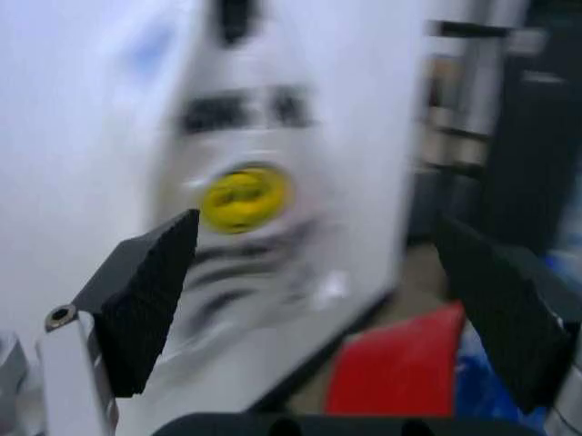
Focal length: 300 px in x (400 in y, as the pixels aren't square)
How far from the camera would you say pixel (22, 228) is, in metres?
~0.260 metres.

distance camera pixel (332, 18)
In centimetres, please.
~44.7 centimetres.

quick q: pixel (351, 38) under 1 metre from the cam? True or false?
True.

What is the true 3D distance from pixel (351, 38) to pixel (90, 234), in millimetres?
~430 millimetres.

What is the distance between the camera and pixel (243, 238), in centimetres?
~39.2 centimetres.

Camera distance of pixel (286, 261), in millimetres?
~437 millimetres.

